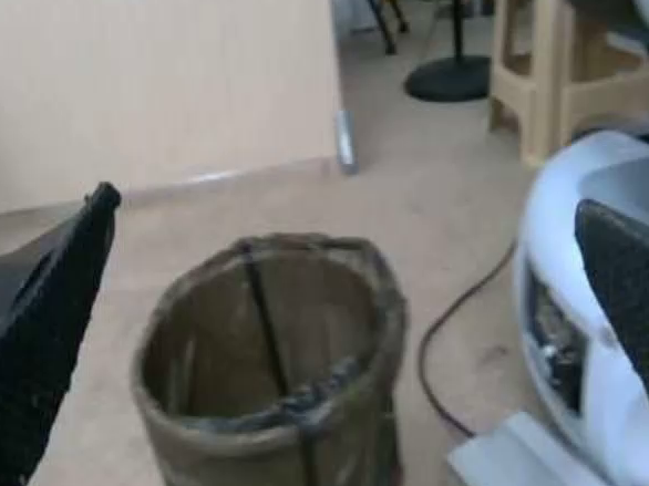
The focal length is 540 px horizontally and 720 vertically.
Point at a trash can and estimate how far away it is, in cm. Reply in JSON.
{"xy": [267, 362], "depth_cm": 61.8}
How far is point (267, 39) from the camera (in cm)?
146.4
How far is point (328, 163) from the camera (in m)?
1.54
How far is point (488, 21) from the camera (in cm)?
270.2
